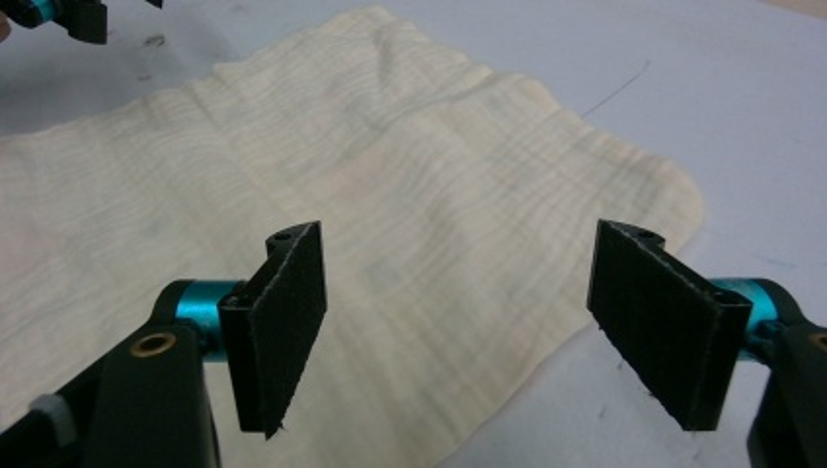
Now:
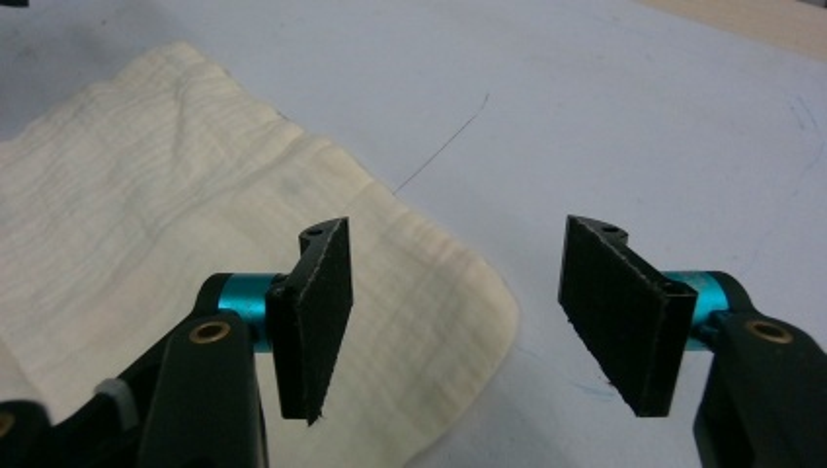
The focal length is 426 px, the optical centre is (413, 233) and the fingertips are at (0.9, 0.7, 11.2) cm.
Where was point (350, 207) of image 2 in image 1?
[545, 123]
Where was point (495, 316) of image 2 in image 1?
[690, 197]
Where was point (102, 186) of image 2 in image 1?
[324, 96]
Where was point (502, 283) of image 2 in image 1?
[690, 177]
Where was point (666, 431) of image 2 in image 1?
out of view
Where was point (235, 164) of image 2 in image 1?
[438, 88]
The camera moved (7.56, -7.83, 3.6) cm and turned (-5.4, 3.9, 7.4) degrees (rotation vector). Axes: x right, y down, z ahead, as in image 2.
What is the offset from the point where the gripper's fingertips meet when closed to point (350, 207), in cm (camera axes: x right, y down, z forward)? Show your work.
Same point in image 1: (545, 123)
Lens distortion: small
Without the rotation = (545, 123) rotated by (5.4, -3.9, -7.4) degrees = (499, 67)
Disparity in x = 499 − 350 = 149 px
Pixels from centre = 499 − 413 = 86 px
Depth = (focal length × move right − pixels from centre × move ahead) ÷ disparity = (426 × 7.56 − 86 × 3.6) ÷ 149 = (3220.56 − 309.6) ÷ 149 = 2910.96 ÷ 149 = 19.5 cm
Right of the camera = (x − centre x) × depth ÷ focal length = (350 − 413) × 19.5 ÷ 426 = -2.9 cm
Down from the camera = (y − centre y) × depth ÷ focal length = (207 − 233) × 19.5 ÷ 426 = -1.2 cm
From the fingertips = (right, down, depth) − fingertips = (-2.9, -1.2, 19.5) − (0.9, 0.7, 11.2) = (-3.8, -1.9, 8.3) cm
Between the fingers? no
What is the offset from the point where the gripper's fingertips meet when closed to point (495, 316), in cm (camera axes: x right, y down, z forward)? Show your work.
Same point in image 1: (690, 197)
Lens distortion: small
Without the rotation = (690, 197) rotated by (5.4, -3.9, -7.4) degrees = (645, 126)
Disparity in y = 126 − 316 = -190 px
Pixels from centre = 126 − 233 = -107 px
Depth = (focal length × move down − pixels from centre × move ahead) ÷ disparity = (426 × (-7.83) − (-107) × 3.6) ÷ (-190) = (-3335.58 − (-385.2)) ÷ (-190) = -2950.38 ÷ (-190) = 15.5 cm
Right of the camera = (x − centre x) × depth ÷ focal length = (495 − 413) × 15.5 ÷ 426 = 3.0 cm
Down from the camera = (y − centre y) × depth ÷ focal length = (316 − 233) × 15.5 ÷ 426 = 3.0 cm
From the fingertips = (right, down, depth) − fingertips = (3.0, 3.0, 15.5) − (0.9, 0.7, 11.2) = (2.1, 2.3, 4.3) cm
Between the fingers? no
